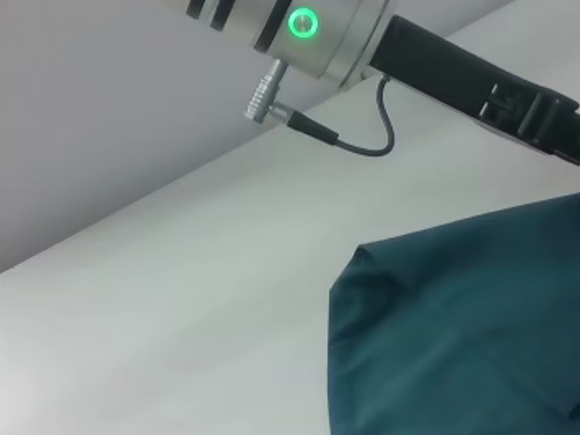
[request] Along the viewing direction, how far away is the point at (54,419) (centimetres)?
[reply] approximately 59.9 centimetres
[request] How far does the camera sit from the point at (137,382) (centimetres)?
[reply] approximately 59.8 centimetres
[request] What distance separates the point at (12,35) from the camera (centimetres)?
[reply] approximately 82.5 centimetres
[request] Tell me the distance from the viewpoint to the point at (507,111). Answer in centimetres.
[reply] approximately 49.3 centimetres
